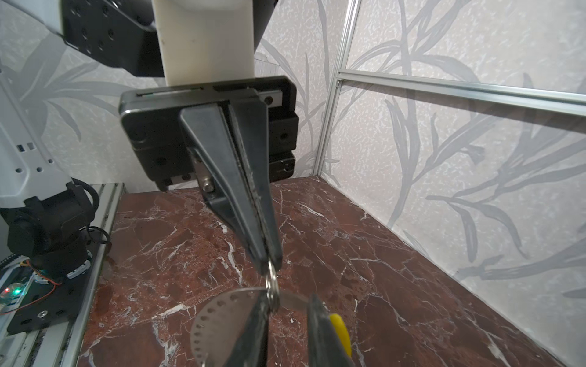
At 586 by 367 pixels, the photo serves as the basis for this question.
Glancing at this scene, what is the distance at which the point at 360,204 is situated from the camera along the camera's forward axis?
2.466 ft

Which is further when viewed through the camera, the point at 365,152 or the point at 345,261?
the point at 365,152

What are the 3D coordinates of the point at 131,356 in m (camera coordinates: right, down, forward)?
(-0.210, 0.218, 0.281)

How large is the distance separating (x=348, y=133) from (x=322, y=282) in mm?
553

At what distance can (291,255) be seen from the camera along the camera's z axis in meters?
0.483

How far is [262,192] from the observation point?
0.305ft

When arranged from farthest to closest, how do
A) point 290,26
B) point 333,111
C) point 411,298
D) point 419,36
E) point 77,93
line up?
point 333,111 > point 290,26 > point 419,36 > point 77,93 > point 411,298

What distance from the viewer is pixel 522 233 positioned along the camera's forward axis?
42.5cm

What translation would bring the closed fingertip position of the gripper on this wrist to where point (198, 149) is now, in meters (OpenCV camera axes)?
(-0.040, -0.066, 0.003)

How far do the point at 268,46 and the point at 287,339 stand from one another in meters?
0.733

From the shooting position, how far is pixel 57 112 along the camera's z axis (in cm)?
50.9

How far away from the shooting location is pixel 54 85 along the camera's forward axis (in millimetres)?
489

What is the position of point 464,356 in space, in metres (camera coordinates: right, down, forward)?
(0.304, 0.271, 0.349)

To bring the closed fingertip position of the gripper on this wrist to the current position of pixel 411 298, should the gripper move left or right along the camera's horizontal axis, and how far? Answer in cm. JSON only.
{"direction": "right", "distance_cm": 26.6}

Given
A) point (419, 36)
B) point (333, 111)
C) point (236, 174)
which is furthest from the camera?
point (333, 111)

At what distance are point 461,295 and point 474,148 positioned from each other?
31.4 cm

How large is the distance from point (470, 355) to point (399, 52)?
27.09 inches

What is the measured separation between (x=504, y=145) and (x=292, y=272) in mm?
518

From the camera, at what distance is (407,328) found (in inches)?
14.73

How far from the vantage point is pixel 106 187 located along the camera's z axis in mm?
601

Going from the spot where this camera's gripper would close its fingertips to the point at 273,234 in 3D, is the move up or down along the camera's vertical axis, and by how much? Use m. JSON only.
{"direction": "up", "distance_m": 0.031}

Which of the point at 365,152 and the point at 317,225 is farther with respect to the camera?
the point at 365,152

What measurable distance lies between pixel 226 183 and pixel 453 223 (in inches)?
25.10

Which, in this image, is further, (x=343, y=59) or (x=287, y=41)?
(x=343, y=59)

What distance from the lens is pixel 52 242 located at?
294 mm

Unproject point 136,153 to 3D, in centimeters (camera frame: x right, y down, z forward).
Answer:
(-8.3, -1.6, 11.5)

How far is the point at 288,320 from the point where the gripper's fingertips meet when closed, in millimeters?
310
